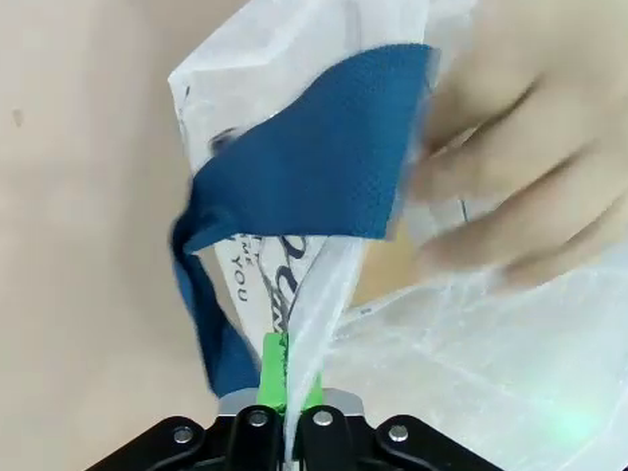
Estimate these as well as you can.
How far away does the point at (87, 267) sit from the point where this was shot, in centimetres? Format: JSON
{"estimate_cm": 33.4}
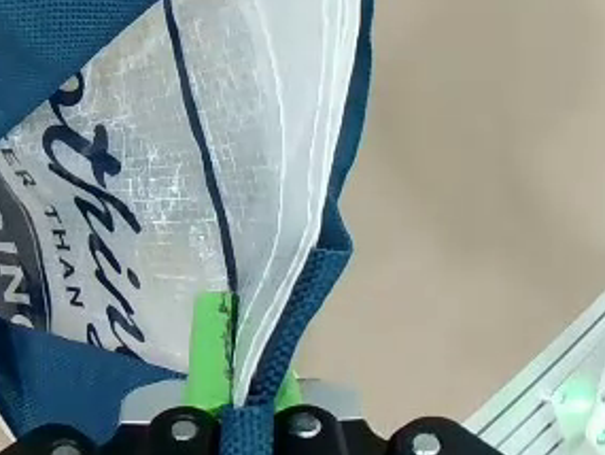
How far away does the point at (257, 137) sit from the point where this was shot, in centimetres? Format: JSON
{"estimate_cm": 12.4}
